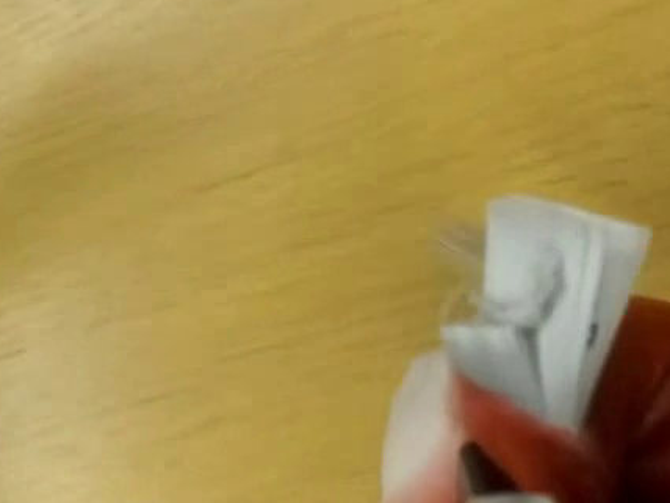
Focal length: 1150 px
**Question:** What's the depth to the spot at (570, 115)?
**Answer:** Roughly 272 mm from the viewpoint.

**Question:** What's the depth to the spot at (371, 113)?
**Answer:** Roughly 288 mm from the viewpoint.

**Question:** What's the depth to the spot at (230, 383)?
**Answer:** Roughly 305 mm from the viewpoint.

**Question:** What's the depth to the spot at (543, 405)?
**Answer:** Roughly 154 mm from the viewpoint.

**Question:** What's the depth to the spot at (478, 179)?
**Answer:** Roughly 279 mm from the viewpoint.

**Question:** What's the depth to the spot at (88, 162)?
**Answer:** Roughly 315 mm from the viewpoint.

